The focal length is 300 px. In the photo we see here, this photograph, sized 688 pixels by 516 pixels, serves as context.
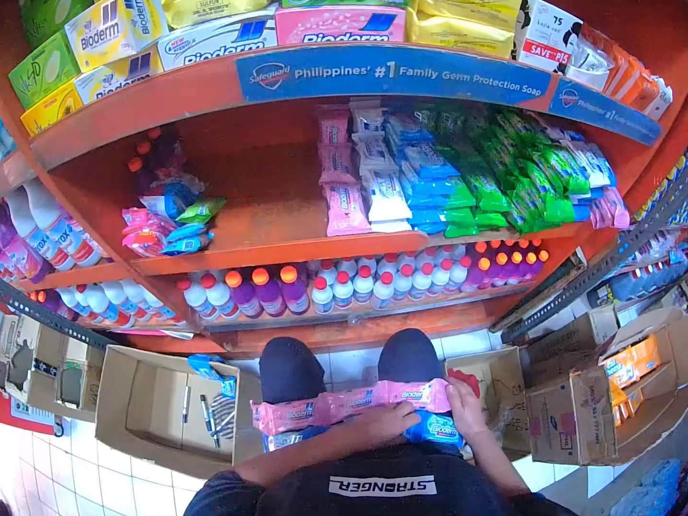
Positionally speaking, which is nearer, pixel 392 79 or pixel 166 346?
pixel 392 79

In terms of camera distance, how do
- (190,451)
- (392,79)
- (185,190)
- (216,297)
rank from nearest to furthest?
1. (392,79)
2. (185,190)
3. (216,297)
4. (190,451)

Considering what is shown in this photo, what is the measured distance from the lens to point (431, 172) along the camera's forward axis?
1.321ft

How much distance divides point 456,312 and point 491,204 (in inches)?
24.14

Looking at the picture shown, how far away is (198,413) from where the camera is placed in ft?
2.680

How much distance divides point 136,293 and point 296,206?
0.410 meters

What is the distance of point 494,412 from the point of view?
0.809m

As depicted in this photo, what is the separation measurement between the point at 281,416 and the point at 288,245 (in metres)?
0.291

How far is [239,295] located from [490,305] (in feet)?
2.605

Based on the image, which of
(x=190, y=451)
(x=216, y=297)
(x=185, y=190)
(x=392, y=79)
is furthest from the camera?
(x=190, y=451)

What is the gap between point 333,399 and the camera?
48.1 cm

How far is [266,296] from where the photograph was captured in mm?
590

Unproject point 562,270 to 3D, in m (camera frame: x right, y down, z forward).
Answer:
(0.580, 0.031, 0.624)

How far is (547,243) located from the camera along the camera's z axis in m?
0.612

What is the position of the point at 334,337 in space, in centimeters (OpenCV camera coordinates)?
(-3.1, 25.5, 92.2)

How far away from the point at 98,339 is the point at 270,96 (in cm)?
87.6

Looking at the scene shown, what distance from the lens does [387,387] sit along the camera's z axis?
50.5 cm

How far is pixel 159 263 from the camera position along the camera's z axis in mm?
408

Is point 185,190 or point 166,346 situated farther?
point 166,346

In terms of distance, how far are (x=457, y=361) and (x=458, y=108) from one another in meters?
0.802

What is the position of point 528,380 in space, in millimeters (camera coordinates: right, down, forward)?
(564, 367, 710)

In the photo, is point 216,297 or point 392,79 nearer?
point 392,79

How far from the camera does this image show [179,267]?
423 millimetres
